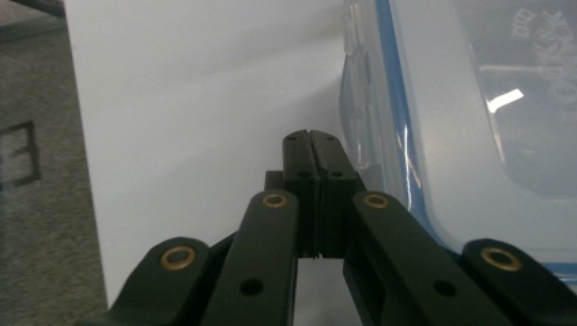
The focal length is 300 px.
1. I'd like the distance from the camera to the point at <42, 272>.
764 mm
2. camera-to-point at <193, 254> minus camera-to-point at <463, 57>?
-122 mm
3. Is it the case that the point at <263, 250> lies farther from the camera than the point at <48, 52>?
No
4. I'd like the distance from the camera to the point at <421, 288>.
51 mm
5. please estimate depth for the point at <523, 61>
182 mm
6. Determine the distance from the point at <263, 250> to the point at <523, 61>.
210 mm
